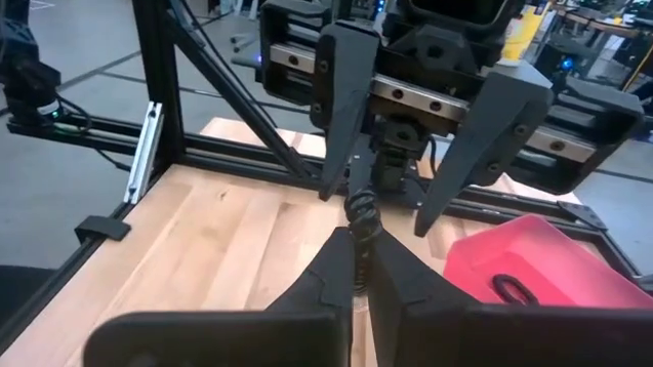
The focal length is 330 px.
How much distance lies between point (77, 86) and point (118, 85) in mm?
278

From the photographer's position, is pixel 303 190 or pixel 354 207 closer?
pixel 354 207

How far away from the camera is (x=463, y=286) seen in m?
0.394

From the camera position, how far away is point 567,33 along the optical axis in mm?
4426

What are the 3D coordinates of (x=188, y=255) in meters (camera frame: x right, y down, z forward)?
(-0.174, 0.091, 0.414)

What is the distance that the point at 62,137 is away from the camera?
0.565 m

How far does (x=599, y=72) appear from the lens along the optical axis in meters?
4.149

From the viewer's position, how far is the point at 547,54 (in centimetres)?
423.0

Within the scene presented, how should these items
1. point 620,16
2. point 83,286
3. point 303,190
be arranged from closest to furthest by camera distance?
point 83,286, point 303,190, point 620,16

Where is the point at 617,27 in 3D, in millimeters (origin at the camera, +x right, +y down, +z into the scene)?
(3273, -1757, 3755)

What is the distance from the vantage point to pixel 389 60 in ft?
0.563

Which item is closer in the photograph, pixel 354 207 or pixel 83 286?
pixel 354 207

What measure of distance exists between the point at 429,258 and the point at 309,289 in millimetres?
444

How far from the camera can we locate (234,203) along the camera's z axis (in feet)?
1.649

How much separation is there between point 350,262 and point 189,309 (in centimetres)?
34.1

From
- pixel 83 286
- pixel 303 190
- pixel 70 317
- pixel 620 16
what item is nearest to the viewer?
pixel 70 317

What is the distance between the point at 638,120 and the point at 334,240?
0.495 feet

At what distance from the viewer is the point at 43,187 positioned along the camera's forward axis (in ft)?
5.294

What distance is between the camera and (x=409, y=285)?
0.221 feet

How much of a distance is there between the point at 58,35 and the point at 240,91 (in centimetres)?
404.7

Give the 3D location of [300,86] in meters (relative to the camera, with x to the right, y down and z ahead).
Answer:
(-0.016, -0.059, 0.202)

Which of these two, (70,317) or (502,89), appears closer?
(502,89)

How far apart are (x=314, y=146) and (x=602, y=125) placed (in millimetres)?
533
